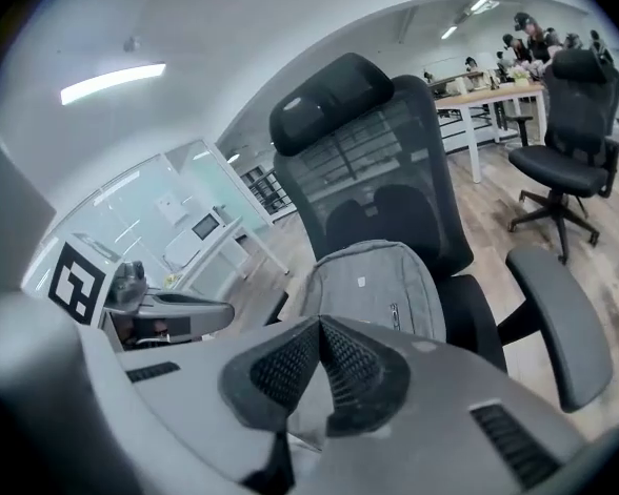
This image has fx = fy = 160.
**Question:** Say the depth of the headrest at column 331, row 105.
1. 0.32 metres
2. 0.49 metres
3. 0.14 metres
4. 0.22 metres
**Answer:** 1. 0.32 metres

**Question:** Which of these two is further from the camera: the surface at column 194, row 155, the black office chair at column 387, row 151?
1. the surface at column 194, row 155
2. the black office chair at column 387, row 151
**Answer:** 1. the surface at column 194, row 155

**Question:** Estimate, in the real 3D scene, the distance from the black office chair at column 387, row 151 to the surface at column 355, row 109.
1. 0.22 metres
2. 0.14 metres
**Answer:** 2. 0.14 metres

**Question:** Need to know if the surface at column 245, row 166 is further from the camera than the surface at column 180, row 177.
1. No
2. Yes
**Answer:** 2. Yes

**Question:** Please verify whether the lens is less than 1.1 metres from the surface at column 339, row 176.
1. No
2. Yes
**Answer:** 2. Yes

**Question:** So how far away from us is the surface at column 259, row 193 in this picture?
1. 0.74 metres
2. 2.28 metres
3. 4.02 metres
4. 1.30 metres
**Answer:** 3. 4.02 metres

